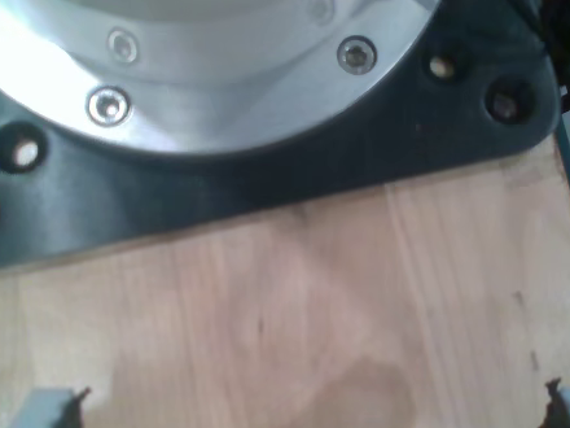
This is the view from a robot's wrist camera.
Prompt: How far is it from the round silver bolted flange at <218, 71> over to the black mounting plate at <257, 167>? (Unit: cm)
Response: The 3D distance between the round silver bolted flange at <218, 71> and the black mounting plate at <257, 167> comes to 3.7 centimeters.

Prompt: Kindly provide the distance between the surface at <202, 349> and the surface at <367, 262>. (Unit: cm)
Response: The segment joining the surface at <202, 349> and the surface at <367, 262> has a length of 4.1 centimeters.

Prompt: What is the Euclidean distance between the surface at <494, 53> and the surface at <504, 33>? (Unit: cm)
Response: The segment joining the surface at <494, 53> and the surface at <504, 33> has a length of 0.5 centimeters.

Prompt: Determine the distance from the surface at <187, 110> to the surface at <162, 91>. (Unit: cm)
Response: The direct distance between the surface at <187, 110> and the surface at <162, 91> works out to 1.2 centimeters.

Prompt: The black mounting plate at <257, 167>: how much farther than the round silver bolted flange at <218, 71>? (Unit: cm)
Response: Subtracting the depth of the round silver bolted flange at <218, 71> from that of the black mounting plate at <257, 167> gives 3.4 centimeters.

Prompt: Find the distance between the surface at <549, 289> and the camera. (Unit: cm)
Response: Measured from the camera, the surface at <549, 289> is 17.6 centimeters away.

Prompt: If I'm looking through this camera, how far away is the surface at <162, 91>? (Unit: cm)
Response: Along the camera's viewing axis, the surface at <162, 91> is 13.7 centimeters out.

